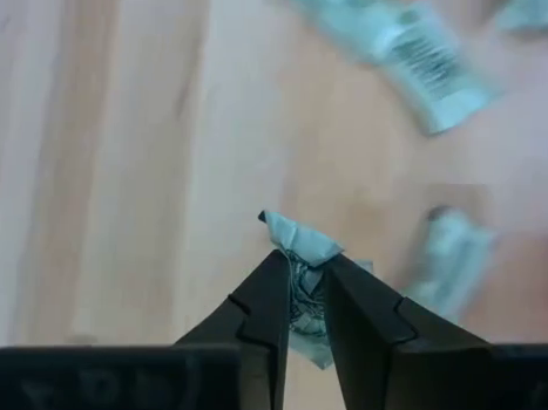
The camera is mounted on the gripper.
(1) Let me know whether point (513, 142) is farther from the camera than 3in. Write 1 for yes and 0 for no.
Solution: 1
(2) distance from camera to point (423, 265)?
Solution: 6.4in.
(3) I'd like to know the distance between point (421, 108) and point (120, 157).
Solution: 5.5in.
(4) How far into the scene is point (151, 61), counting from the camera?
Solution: 7.1in.
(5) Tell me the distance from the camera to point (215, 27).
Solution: 7.1in.
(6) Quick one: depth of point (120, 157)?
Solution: 6.8in.
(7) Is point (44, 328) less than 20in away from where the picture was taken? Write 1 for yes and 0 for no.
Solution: 1
